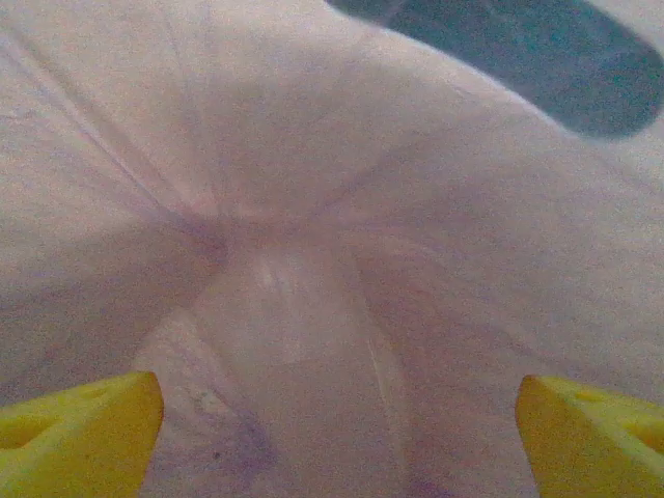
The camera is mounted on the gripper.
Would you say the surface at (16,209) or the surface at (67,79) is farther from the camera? the surface at (16,209)
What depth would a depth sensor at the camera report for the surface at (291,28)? 11.9 centimetres
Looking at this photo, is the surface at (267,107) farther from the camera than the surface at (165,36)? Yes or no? yes
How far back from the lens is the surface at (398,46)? 11.8 centimetres
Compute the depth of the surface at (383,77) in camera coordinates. 12.6 centimetres
